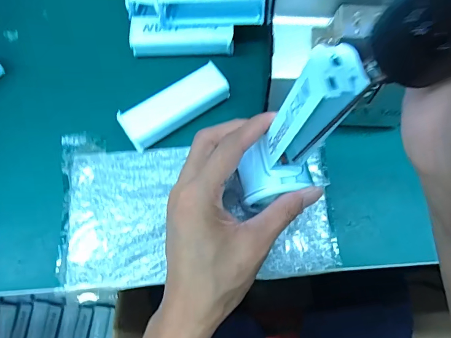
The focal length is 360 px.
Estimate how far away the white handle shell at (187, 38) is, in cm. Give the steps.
Opposite edges: (129, 36), (233, 36)
Physical span: about 10.4 cm
Span in the image = 233 - 129 = 104 px
Depth = focal length * physical span / span in the image = 360 * 10.4 / 104 = 36.0 cm
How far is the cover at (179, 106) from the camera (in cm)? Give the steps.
Opposite edges: (125, 134), (223, 74)
Physical span: about 10.7 cm
Span in the image = sqrt((223 - 125)^2 + (134 - 74)^2) = 115 px
Depth = focal length * physical span / span in the image = 360 * 10.7 / 115 = 33.5 cm
